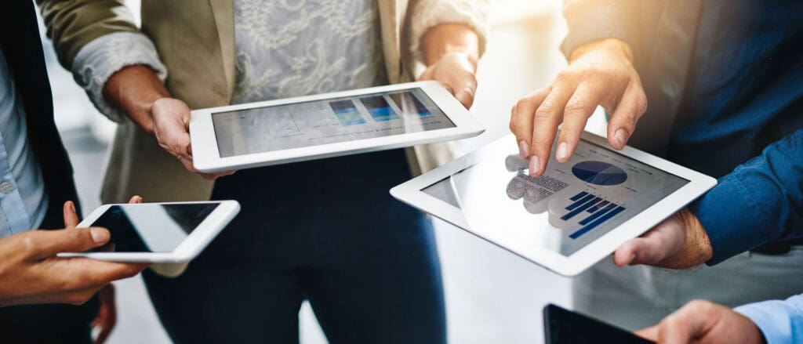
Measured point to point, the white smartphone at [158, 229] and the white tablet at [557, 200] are 13.2 in apart.
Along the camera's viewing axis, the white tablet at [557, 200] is 27.9 in out.
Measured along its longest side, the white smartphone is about 6.1 in.
